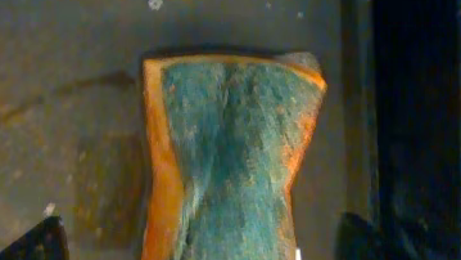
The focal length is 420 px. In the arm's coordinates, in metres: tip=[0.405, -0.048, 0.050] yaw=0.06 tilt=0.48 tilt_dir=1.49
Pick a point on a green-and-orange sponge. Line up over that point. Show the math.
Green-and-orange sponge: pixel (227, 178)
Where the gripper would land: (195, 210)
Error right in the picture ~ 0.009 m
Error up in the picture ~ 0.009 m
Picture right, in the arm's axes = (cos(yaw), sin(yaw)) = (cos(0.06), sin(0.06)) = (0.998, 0.060)
Picture up, in the arm's axes = (-sin(yaw), cos(yaw)) = (-0.060, 0.998)
Move = error right * picture right + error up * picture up = 0.009 * (0.998, 0.060) + 0.009 * (-0.060, 0.998) = (0.008, 0.010) m
Target = tip + move = (0.405, -0.048) + (0.008, 0.010) = (0.413, -0.038) m
Length of the move = sqrt(0.008**2 + 0.010**2) = 0.013 m
Lined up before moving (within 0.02 m)? 0.013 < 0.02, so yes
